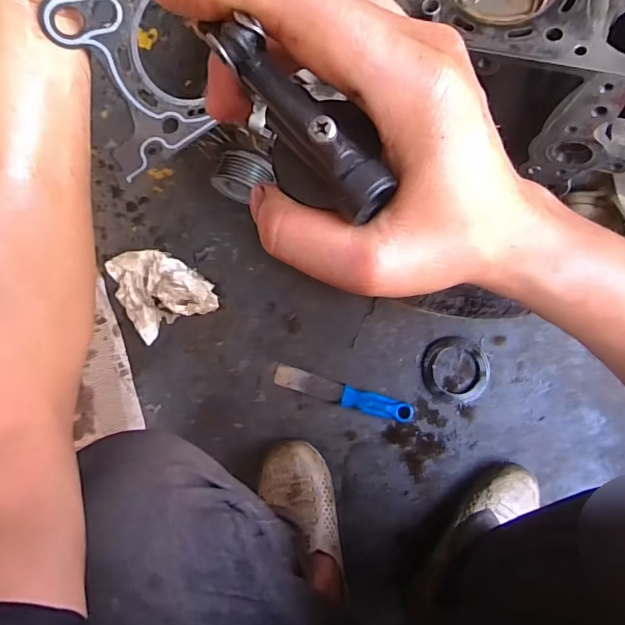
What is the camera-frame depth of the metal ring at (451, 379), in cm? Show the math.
Opposite edges: (420, 370), (490, 370)
Actual size across the line of sight ≈ 10.3 cm
Size in the image = 490 - 420 = 70 px
Focal length ≈ 460 px
Depth = focal length × actual size / size in the image = 460 × 10.3 / 70 = 67.7 cm
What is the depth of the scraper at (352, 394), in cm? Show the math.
Opposite edges: (273, 373), (414, 417)
Actual size across the line of sight ≈ 21.4 cm
Size in the image = √((414 - 273)² + (417 - 373)²) = 148 px
Depth = focal length × actual size / size in the image = 460 × 21.4 / 148 = 66.5 cm
